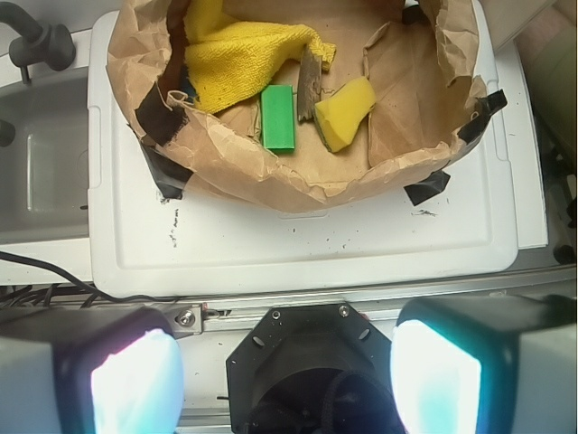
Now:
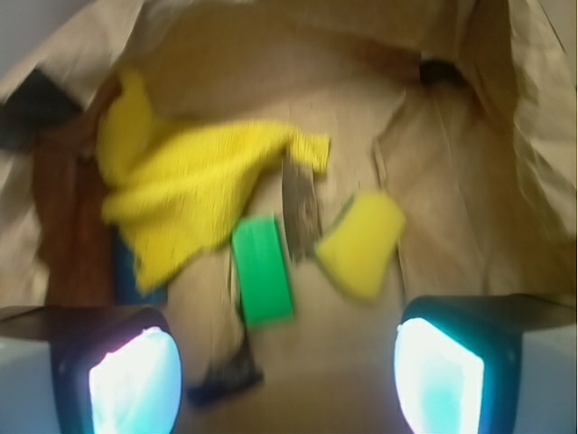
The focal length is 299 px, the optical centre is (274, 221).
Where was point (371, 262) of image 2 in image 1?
[350, 119]
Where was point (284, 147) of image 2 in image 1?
[306, 42]
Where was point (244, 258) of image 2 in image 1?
[267, 107]
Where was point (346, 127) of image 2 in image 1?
[348, 43]
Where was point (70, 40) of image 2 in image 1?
out of view
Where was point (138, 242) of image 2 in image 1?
[198, 85]
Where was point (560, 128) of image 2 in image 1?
[459, 23]
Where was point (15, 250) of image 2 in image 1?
[155, 32]
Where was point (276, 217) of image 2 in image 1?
[293, 90]
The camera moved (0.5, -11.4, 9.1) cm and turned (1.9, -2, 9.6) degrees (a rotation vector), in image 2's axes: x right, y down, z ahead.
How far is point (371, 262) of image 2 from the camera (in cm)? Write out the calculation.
Same point in image 1: (350, 119)
Lens distortion: small
Corrected for the turn = (350, 119) rotated by (-1.9, 2, -9.6) degrees = (343, 117)
Shift in y = 117 − 262 = -145 px
Pixels from centre = 117 − 221 = -104 px
Depth = (focal length × move down − pixels from centre × move ahead) ÷ shift = (299 × (-11.4) − (-104) × 9.1) ÷ (-145) = (-3408.6 − (-946.4)) ÷ (-145) = -2462.2 ÷ (-145) = 17.0 cm
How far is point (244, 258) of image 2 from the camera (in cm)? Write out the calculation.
Same point in image 1: (267, 107)
Lens distortion: small
Corrected for the turn = (267, 107) rotated by (-1.9, 2, -9.6) degrees = (260, 120)
Shift in y = 120 − 258 = -138 px
Pixels from centre = 120 − 221 = -101 px
Depth = (focal length × move down − pixels from centre × move ahead) ÷ shift = (299 × (-11.4) − (-101) × 9.1) ÷ (-138) = (-3408.6 − (-919.1)) ÷ (-138) = -2489.5 ÷ (-138) = 18.0 cm
